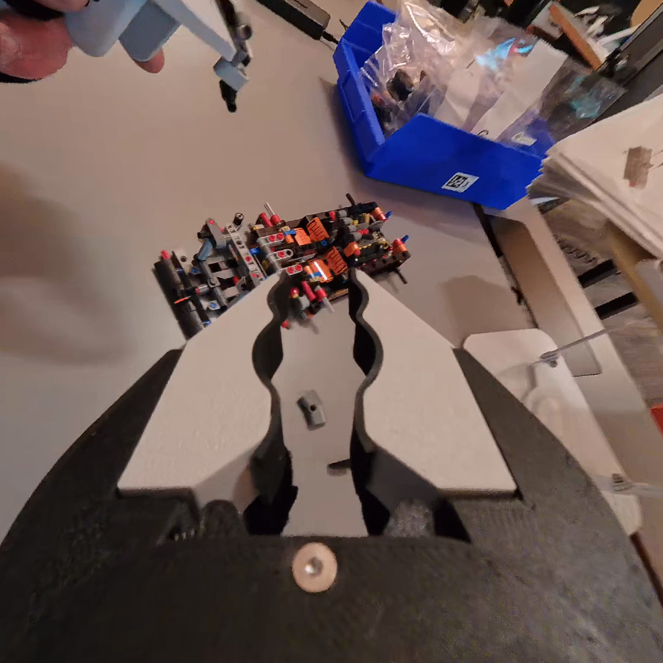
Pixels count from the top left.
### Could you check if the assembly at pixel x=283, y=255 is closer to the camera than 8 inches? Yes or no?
no

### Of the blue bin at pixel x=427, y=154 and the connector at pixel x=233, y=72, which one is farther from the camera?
the blue bin

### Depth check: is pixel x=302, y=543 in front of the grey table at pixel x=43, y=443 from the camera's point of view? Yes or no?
yes

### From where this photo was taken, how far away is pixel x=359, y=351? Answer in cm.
roughly 11.1 centimeters

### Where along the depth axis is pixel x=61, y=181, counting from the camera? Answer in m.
roughly 0.276 meters

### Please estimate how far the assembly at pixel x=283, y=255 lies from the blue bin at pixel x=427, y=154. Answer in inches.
roughly 9.8 inches

